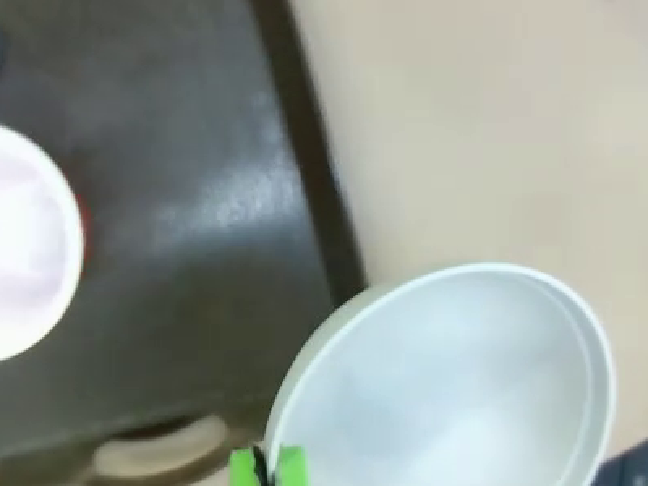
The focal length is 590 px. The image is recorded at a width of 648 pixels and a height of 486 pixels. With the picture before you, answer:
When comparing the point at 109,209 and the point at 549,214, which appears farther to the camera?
the point at 549,214

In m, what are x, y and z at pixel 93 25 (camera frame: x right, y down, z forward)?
(-0.129, -0.127, 0.303)

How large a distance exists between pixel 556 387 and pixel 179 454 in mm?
240

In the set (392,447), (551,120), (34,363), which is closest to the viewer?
(392,447)

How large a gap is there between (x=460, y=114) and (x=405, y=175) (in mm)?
57

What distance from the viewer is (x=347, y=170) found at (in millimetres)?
357

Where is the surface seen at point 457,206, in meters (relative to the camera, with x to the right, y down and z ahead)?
(0.088, -0.024, 0.377)

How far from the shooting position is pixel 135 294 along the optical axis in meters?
0.324

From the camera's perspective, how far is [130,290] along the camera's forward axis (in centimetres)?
32.3

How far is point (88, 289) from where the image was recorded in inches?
12.46

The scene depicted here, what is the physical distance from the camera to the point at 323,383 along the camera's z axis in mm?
156

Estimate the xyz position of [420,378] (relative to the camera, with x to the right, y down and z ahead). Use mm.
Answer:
(28, 39, 166)

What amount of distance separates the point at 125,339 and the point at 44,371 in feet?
0.179

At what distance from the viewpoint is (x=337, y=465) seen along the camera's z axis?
0.540 feet

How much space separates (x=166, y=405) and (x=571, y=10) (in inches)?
15.15

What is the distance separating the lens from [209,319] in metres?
0.336

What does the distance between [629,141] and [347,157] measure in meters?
0.224

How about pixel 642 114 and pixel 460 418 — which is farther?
pixel 642 114

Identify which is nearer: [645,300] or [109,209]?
[109,209]

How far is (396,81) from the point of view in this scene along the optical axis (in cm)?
36.2

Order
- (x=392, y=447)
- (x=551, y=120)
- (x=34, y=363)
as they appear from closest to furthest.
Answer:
(x=392, y=447) < (x=34, y=363) < (x=551, y=120)

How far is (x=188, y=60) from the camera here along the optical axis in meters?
0.319

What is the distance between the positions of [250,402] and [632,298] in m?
0.298
